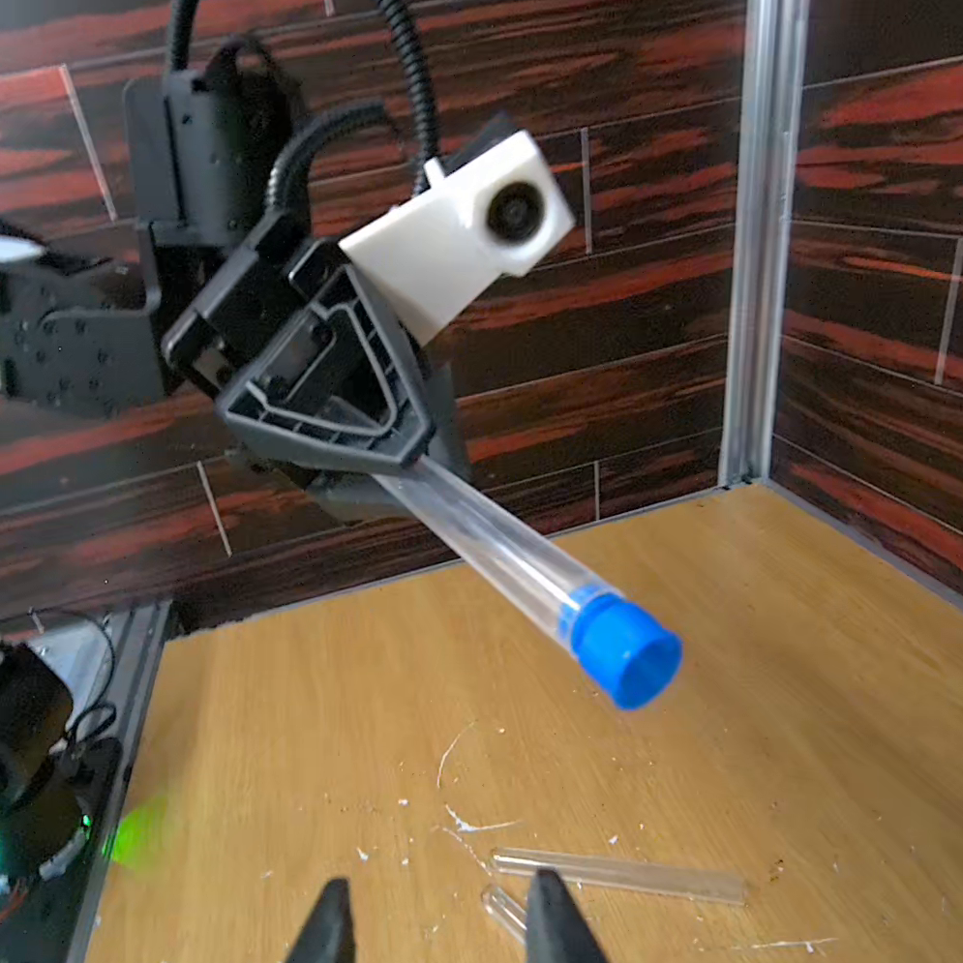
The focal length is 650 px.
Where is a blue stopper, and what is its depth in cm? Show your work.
Location: (630, 653)
Edges: (593, 677), (652, 618)
Apparent span = √((652 - 593)² + (677 - 618)²) = 83 px
True span ≈ 1.4 cm
Distance from the camera = focal length × true span / apparent span = 650 × 1.4 / 83 = 11.0 cm
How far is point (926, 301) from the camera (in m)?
0.542
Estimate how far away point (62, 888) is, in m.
0.454
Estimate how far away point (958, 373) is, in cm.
52.6
